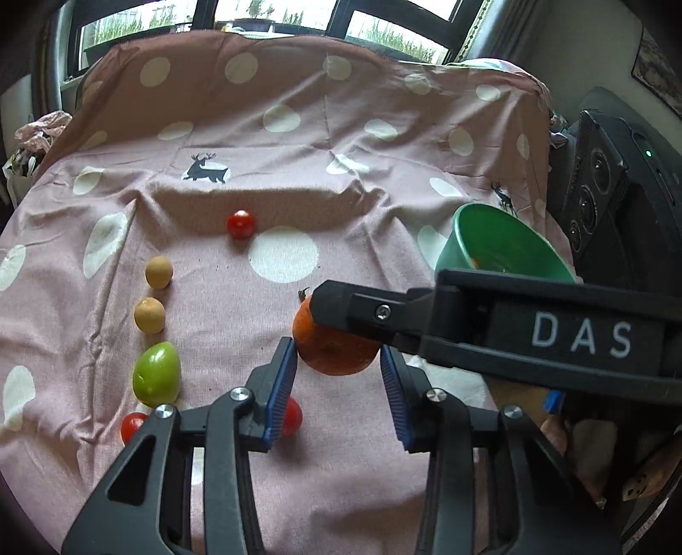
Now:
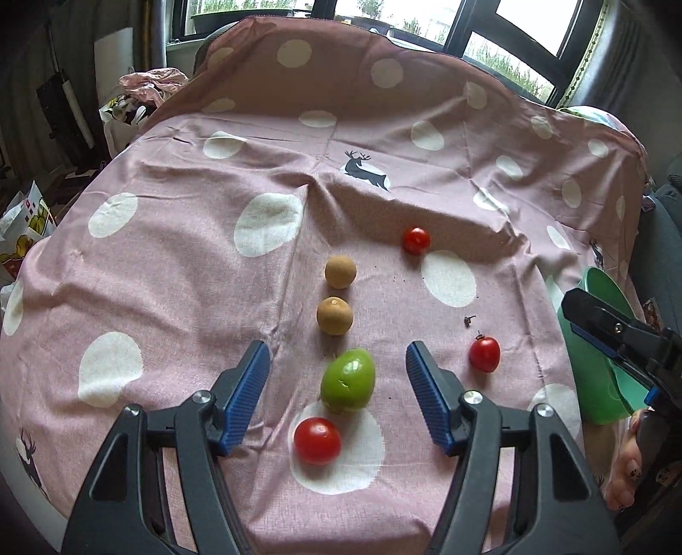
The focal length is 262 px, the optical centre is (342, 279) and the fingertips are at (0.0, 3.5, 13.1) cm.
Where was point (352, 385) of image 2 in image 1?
[147, 378]
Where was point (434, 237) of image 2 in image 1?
[264, 215]
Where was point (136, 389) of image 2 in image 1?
[28, 407]
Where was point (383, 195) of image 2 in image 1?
[204, 189]
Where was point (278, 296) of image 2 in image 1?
[97, 306]
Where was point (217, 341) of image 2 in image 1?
[69, 356]
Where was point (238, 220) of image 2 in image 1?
[86, 247]
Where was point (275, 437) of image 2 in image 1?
[108, 432]
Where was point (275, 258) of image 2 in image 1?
[99, 274]
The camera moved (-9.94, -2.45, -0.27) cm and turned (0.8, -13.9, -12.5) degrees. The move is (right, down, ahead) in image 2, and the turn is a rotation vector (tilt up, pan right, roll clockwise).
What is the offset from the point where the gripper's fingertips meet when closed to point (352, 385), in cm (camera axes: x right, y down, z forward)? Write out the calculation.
In image 1: (147, 378)
Lens distortion: too large to triangulate
Depth by eye: about 14.0 cm
Right of the camera: about 0.6 cm
Down from the camera: about 6.0 cm
Offset = (right, down, depth) - fingertips = (0.6, 6.0, 14.0) - (0.0, 3.5, 13.1) = (0.6, 2.5, 0.9) cm
Between the fingers? no
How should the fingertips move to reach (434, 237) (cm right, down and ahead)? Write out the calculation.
In image 1: (264, 215)
Lens distortion: too large to triangulate
Depth by eye: about 26.6 cm
Right of the camera: about 9.9 cm
Down from the camera: about -4.5 cm
Offset = (right, down, depth) - fingertips = (9.9, -4.5, 26.6) - (0.0, 3.5, 13.1) = (9.9, -8.0, 13.5) cm
Between the fingers? no
